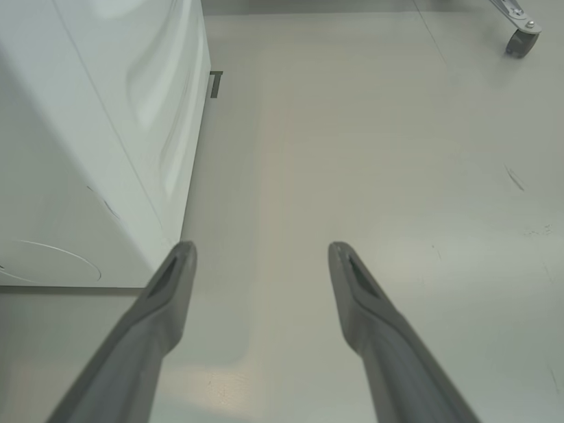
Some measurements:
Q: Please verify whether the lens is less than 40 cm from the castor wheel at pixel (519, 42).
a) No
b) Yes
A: a
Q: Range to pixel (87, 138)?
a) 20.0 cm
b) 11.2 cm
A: a
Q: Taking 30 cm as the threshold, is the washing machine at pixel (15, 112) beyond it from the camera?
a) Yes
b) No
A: b
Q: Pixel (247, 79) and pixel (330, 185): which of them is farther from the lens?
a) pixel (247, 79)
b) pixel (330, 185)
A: a
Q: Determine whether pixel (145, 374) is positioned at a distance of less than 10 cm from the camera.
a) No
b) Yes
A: b
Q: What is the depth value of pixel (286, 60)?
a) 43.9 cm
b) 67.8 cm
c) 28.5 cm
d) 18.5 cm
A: b
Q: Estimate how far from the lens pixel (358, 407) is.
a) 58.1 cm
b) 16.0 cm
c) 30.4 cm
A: c
